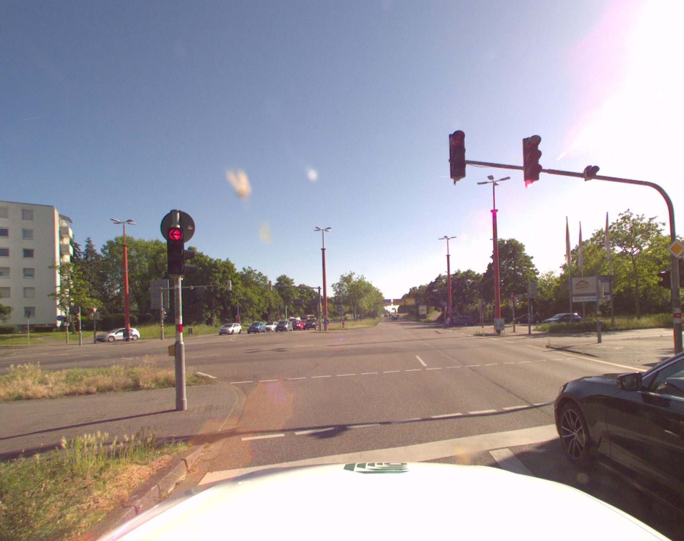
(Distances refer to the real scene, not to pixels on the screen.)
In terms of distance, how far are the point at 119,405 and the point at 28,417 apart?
1318 millimetres

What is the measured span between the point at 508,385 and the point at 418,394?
2220 millimetres

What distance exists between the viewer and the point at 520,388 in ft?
25.5

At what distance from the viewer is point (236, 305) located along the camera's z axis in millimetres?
75452

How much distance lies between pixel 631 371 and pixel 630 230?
138ft

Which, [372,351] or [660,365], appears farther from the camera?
[372,351]

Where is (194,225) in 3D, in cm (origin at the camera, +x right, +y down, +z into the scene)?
(-263, -76, 740)

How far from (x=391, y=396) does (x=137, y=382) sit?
650cm

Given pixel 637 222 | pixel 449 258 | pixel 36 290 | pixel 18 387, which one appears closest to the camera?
pixel 18 387

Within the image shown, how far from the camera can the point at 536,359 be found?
41.4 feet

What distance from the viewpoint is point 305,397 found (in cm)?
763

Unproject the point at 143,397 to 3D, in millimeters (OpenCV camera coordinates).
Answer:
(-4095, 2647, 8162)

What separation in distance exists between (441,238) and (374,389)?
163ft

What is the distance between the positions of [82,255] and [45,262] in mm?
26860

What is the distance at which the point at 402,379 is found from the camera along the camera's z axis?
938 cm

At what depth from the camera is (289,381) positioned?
972 centimetres

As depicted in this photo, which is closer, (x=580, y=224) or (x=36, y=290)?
(x=580, y=224)

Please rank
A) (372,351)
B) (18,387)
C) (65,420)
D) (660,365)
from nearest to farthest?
(660,365) → (65,420) → (18,387) → (372,351)

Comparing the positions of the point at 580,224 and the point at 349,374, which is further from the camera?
the point at 580,224

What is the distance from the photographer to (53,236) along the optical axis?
61433 millimetres

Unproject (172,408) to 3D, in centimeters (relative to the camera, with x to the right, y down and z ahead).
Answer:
(-299, 244, 693)

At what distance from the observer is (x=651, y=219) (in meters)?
34.0

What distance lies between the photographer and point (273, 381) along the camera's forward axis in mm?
9666
